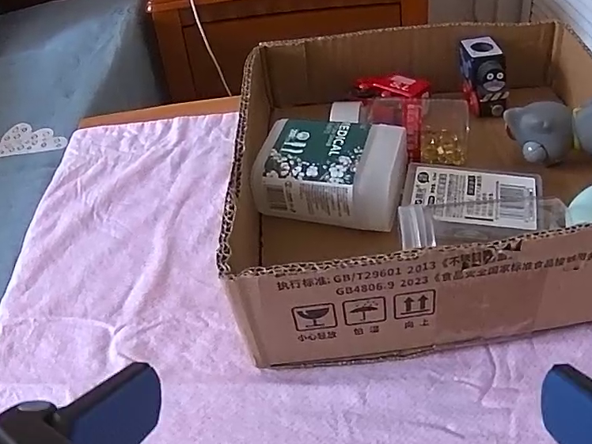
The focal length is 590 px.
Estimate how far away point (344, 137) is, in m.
0.347
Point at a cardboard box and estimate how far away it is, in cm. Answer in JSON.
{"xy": [311, 292], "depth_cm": 26.4}
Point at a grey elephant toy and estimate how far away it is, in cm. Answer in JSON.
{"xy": [548, 131], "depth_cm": 35.5}
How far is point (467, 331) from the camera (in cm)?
29.6
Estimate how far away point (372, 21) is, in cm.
95.5
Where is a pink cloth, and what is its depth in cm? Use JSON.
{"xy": [438, 438], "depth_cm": 27.3}
